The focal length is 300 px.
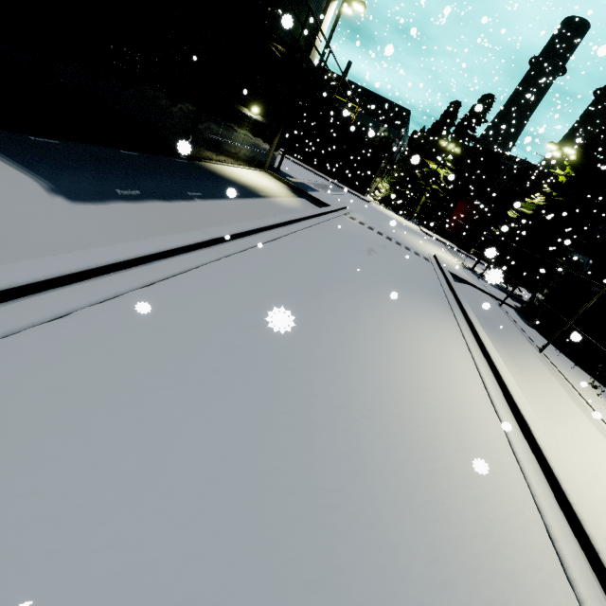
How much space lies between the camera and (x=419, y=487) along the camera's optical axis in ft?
12.1

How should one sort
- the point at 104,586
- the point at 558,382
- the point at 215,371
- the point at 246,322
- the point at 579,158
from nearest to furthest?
the point at 104,586 → the point at 215,371 → the point at 246,322 → the point at 558,382 → the point at 579,158

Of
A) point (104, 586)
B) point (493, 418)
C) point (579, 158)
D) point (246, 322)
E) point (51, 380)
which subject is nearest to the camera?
point (104, 586)

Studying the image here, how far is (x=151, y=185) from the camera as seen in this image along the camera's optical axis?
8.09m

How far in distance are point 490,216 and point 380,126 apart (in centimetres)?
1842

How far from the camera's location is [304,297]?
6.73 meters

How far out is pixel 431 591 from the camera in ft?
9.00

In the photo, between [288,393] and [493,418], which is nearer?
[288,393]

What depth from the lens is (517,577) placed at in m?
3.25

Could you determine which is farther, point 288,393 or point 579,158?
point 579,158

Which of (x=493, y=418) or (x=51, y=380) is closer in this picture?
(x=51, y=380)

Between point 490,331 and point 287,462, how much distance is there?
1210cm

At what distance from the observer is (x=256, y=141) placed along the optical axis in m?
17.3

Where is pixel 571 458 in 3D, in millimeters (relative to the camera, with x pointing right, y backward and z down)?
(5565, -6281, 3229)

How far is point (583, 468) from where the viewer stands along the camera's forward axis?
20.1 feet

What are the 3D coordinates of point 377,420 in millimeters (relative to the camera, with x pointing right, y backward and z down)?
(1067, -4352, 1693)

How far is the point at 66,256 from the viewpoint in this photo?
3.86 meters

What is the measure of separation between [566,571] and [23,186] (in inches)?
378

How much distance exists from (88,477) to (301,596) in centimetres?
186

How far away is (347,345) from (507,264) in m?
21.3

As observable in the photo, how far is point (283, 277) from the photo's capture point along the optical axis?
712 cm

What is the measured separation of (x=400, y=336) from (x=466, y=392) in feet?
5.88

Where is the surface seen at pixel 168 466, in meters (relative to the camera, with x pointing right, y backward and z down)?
(-1.17, -2.63, 1.42)
